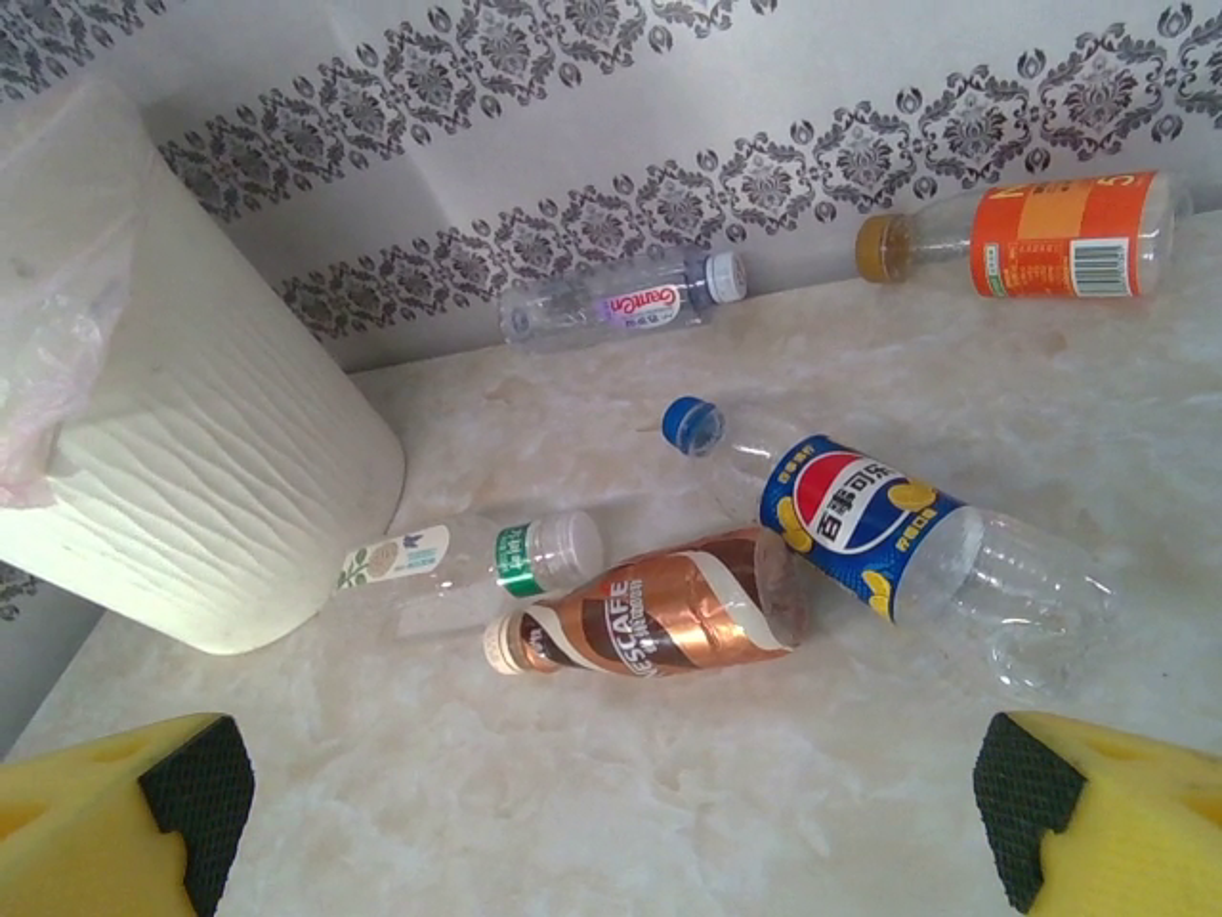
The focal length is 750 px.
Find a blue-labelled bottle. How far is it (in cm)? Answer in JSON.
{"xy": [995, 583], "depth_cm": 29.7}
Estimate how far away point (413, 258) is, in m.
0.598
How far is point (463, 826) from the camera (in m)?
0.369
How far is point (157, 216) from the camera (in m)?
0.402
